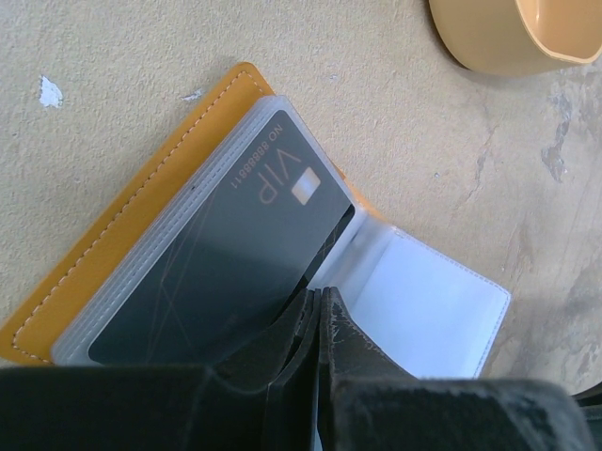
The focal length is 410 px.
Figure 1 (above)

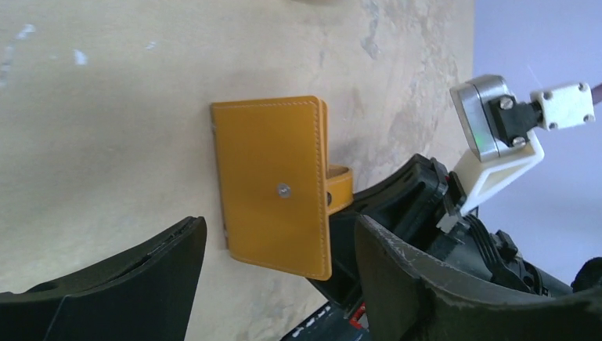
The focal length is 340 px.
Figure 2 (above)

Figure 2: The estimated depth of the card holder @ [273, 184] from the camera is 20 cm.
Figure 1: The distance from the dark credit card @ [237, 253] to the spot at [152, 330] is 3 cm.
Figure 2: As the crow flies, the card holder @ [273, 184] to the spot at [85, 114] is 10 cm.
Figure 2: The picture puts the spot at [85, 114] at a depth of 16 cm.
